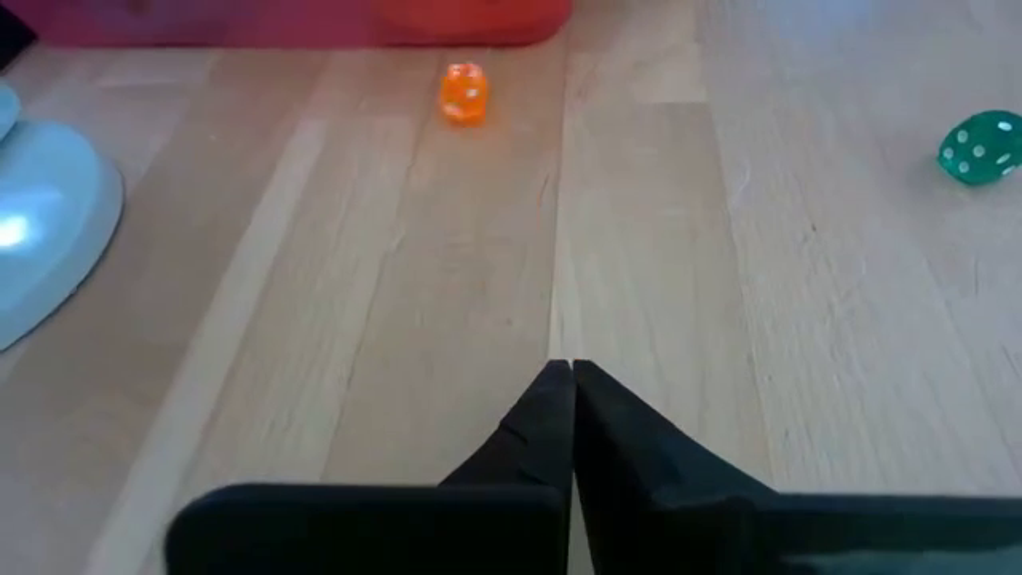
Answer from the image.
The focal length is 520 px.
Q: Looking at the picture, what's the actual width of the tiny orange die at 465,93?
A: I'd put it at 17 mm.
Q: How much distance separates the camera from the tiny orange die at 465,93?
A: About 176 mm from the camera.
